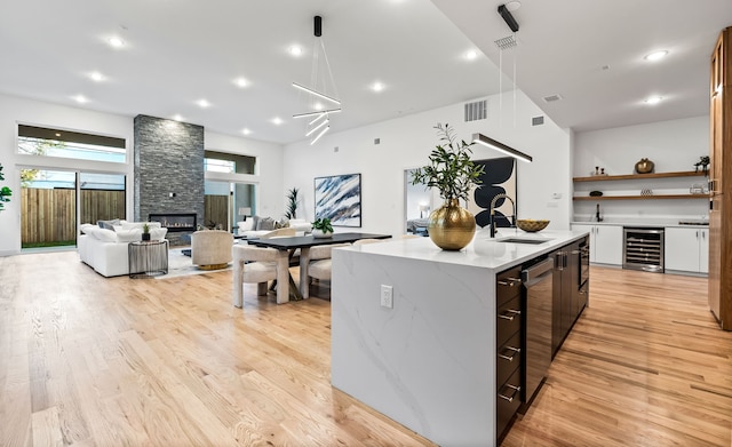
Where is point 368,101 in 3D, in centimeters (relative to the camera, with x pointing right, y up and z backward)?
(6, 266, -729)

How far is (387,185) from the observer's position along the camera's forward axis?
29.3ft

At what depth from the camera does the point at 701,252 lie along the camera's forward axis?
5.18 meters

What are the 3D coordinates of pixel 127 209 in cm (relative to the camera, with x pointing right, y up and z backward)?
(-641, 37, -901)

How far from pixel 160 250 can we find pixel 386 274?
17.1ft

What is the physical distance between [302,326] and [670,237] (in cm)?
602

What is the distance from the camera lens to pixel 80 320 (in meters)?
3.21

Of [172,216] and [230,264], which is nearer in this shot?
[230,264]

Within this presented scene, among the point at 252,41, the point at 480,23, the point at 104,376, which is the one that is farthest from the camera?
the point at 252,41

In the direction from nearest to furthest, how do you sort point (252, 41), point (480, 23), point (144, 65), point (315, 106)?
point (480, 23) → point (252, 41) → point (144, 65) → point (315, 106)

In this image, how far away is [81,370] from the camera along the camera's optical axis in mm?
2207

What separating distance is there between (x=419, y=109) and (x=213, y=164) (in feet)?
22.5

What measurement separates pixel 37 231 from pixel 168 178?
335 cm

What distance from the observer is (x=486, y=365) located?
1375mm

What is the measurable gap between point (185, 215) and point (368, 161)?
535 centimetres

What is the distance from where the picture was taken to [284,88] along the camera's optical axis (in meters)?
6.64

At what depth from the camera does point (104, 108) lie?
808cm

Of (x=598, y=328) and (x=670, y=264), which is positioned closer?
(x=598, y=328)

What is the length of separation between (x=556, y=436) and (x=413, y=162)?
721cm

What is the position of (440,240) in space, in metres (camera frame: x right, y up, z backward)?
(0.41, -0.09, -1.84)

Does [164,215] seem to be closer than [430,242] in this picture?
No

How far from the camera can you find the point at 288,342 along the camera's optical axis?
2719mm

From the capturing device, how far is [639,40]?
3162 mm
